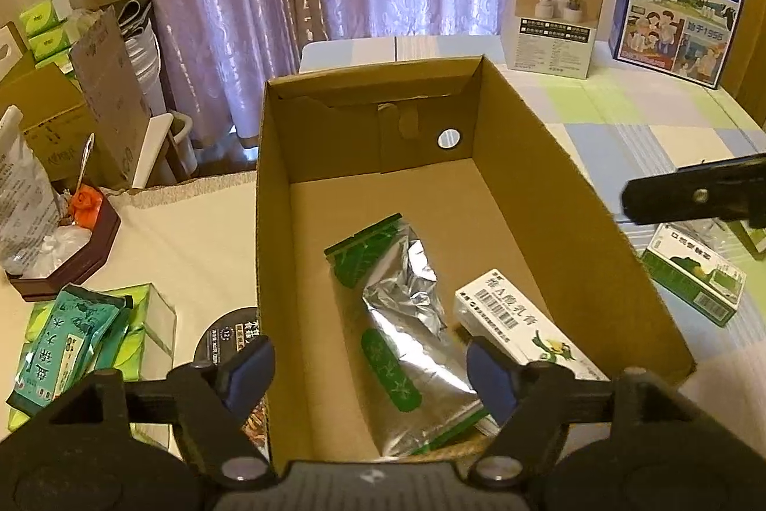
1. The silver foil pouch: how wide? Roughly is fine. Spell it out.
Eight centimetres.
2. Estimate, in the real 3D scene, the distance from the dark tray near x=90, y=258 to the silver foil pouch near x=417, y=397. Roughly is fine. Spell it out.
Seventy-six centimetres.
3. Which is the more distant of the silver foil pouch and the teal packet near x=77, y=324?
The teal packet.
